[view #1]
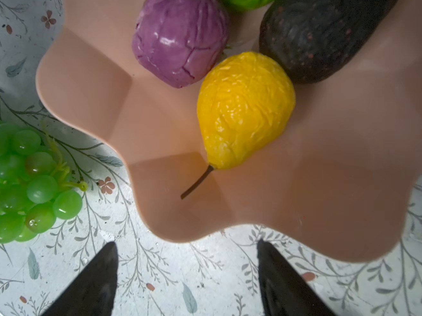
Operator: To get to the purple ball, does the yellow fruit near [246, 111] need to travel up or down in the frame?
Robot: up
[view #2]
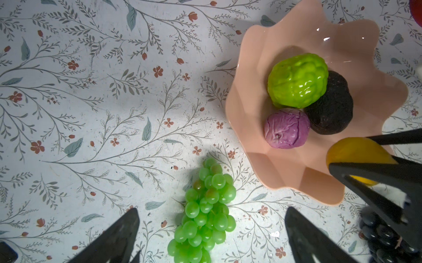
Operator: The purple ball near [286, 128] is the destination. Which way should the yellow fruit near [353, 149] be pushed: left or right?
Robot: left
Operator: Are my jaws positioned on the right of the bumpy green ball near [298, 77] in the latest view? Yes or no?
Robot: No
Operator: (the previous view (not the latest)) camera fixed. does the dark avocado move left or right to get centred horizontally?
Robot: left
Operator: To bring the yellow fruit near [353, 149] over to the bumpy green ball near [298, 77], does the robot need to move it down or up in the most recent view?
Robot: up
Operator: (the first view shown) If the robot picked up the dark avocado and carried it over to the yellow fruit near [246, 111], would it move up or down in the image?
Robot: down
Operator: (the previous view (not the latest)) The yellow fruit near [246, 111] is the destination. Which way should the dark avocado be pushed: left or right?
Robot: left
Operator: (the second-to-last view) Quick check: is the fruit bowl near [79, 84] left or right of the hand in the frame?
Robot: left
